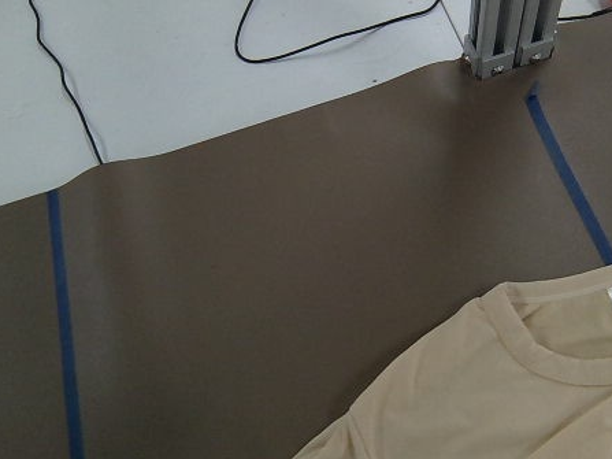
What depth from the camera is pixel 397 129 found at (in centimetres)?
51.4

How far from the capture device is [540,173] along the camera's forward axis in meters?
0.47

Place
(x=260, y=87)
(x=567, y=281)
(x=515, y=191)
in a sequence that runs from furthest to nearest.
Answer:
(x=260, y=87), (x=515, y=191), (x=567, y=281)

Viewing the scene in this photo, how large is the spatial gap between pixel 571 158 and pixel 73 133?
51.5 cm

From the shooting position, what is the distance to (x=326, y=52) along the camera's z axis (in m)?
0.70

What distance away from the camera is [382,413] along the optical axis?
1.364 feet

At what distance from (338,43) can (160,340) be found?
0.40 m

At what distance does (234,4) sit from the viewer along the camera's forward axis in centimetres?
75.7

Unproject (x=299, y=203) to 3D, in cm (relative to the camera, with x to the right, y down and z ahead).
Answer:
(-0.5, -2.0, 50.0)

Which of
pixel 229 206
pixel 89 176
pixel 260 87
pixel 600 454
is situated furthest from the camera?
pixel 260 87

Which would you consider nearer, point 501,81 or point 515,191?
point 515,191

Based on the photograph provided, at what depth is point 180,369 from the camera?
45.7cm

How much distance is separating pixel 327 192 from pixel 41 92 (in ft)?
1.38

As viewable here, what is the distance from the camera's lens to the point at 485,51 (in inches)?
19.33

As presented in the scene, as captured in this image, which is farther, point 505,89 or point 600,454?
point 505,89

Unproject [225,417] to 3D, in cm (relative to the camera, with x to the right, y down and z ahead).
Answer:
(-5.6, 13.0, 43.5)

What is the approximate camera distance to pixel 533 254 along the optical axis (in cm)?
44.7

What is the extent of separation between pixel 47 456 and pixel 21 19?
1.883 ft

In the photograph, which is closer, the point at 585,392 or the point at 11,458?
the point at 585,392

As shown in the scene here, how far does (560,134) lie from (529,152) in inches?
1.15

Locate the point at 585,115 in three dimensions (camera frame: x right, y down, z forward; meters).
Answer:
(0.219, -0.089, 0.489)

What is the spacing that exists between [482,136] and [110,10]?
0.51 m

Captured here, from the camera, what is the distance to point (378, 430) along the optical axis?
0.41 metres
